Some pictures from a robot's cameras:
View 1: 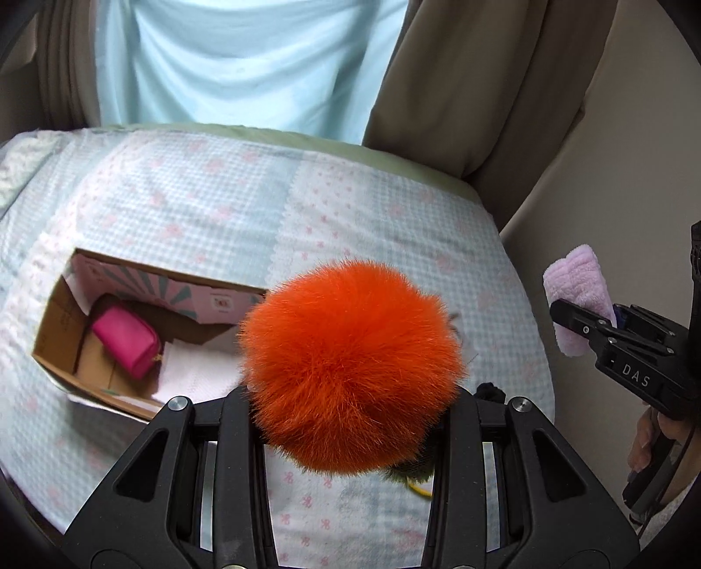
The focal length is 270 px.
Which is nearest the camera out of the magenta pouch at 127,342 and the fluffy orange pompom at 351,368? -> The fluffy orange pompom.
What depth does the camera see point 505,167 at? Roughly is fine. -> 69 centimetres.
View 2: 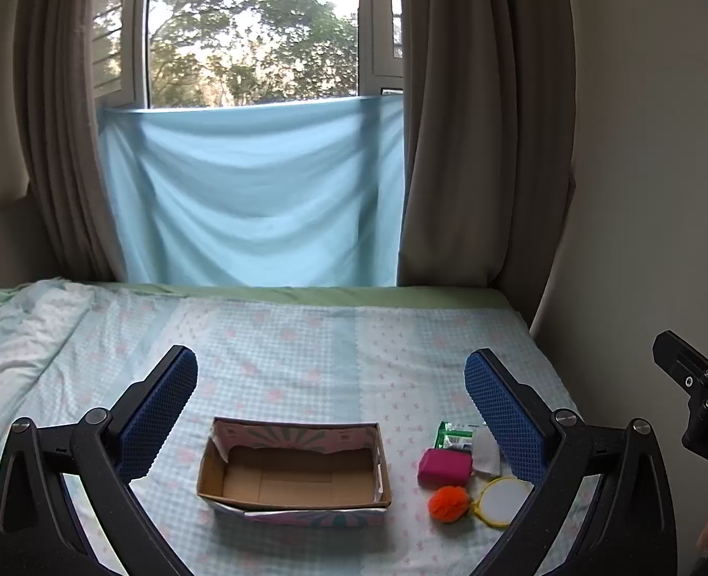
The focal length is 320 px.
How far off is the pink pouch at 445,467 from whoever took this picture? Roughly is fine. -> 52 centimetres.
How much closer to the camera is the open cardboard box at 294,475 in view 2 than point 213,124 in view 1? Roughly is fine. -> 11 centimetres.
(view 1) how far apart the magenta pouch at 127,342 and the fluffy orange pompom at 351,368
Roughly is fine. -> 34 centimetres.
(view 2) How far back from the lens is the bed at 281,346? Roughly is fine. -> 84 centimetres.
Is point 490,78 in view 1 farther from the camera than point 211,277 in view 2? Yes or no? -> No.
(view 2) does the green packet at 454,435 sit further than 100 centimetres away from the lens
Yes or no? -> No.
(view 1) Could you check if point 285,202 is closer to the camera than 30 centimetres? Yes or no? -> No.
